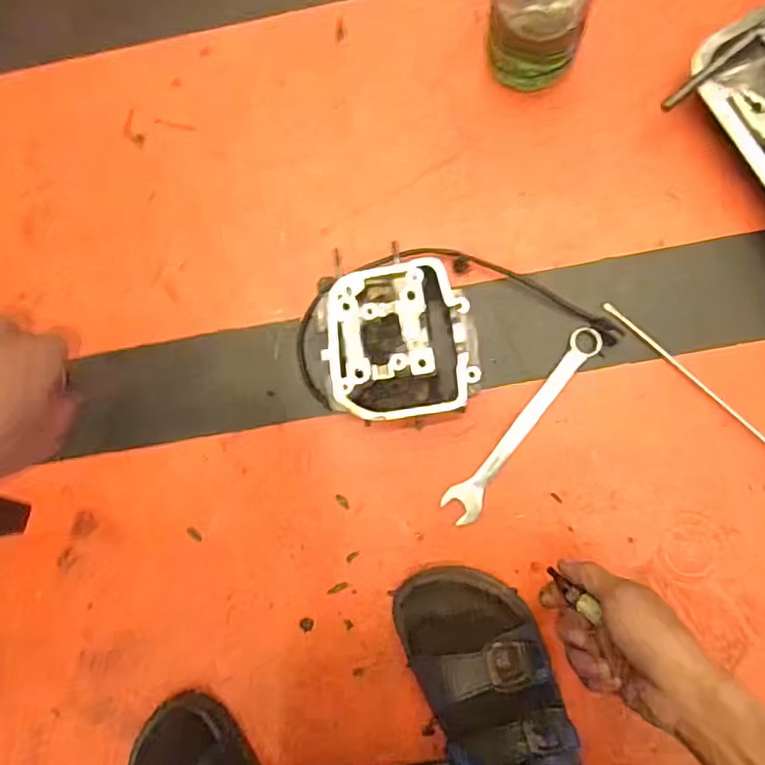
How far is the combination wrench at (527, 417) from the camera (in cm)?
48.8
